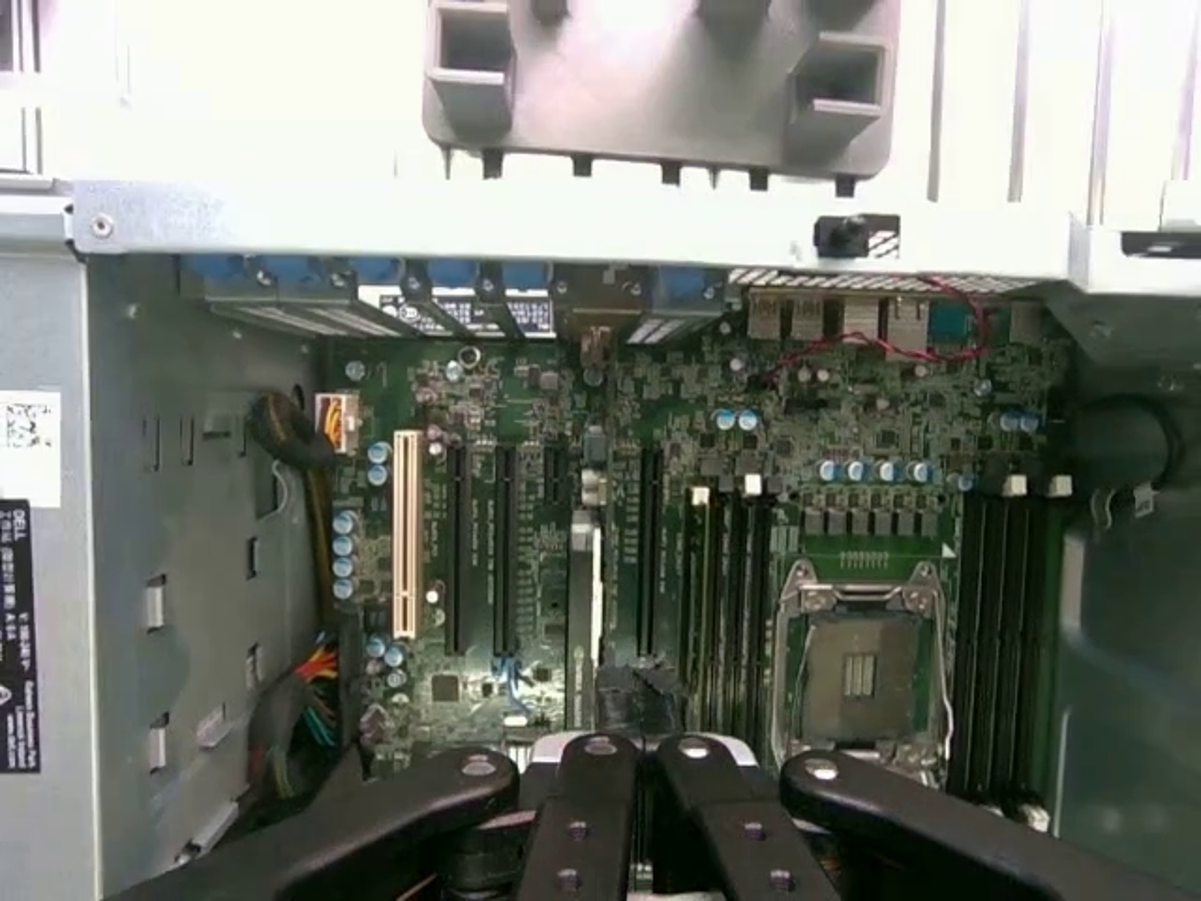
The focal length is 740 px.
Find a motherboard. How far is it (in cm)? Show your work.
Pixel: (723, 507)
Endpoints: (334, 526), (962, 539)
Size in the image = sqrt((962 - 334)**2 + (539 - 526)**2) = 628 px
Physical size ~ 27.2 cm
Depth = focal length * physical size / size in the image = 740 * 27.2 / 628 = 32.1 cm
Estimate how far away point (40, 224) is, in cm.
15.9
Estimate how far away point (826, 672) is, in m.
0.326
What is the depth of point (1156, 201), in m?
0.188
